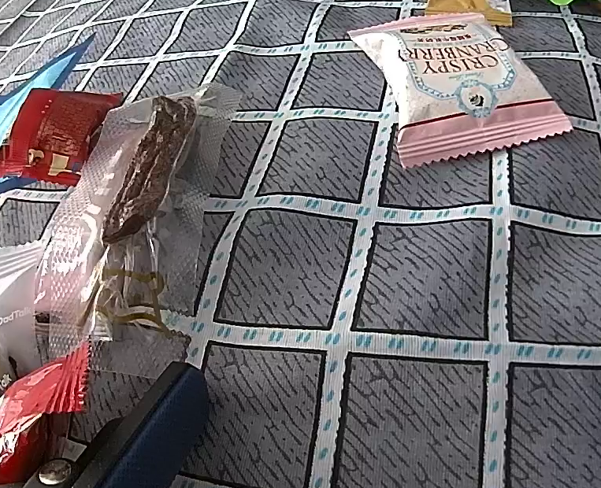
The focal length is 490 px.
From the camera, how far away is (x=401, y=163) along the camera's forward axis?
0.144 metres

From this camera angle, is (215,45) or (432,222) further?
(215,45)

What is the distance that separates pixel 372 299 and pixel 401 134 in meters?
0.052

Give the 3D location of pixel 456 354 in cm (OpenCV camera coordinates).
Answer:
(3.7, 2.7, 11.2)

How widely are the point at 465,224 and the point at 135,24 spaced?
0.736 feet

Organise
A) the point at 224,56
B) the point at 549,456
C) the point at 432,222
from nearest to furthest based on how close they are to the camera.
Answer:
the point at 549,456
the point at 432,222
the point at 224,56

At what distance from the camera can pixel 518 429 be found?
0.099m

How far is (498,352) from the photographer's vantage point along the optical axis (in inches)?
4.31

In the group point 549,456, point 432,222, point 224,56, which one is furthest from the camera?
point 224,56

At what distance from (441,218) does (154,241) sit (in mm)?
82

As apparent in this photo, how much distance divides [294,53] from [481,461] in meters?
0.167

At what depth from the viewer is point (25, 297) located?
0.131 meters

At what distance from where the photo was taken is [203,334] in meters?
0.130

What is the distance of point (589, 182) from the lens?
0.416 ft

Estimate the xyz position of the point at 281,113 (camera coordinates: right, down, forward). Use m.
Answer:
(-0.008, -0.046, 0.171)

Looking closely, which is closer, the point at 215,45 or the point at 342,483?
the point at 342,483

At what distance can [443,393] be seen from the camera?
4.35 inches

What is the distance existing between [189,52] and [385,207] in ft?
0.447

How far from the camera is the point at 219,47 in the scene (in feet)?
0.689

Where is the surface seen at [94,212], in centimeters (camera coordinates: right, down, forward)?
(-6.2, -0.9, 13.6)

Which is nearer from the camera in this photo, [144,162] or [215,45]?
[144,162]

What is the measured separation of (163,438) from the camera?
95mm

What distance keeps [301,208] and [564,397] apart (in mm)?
90
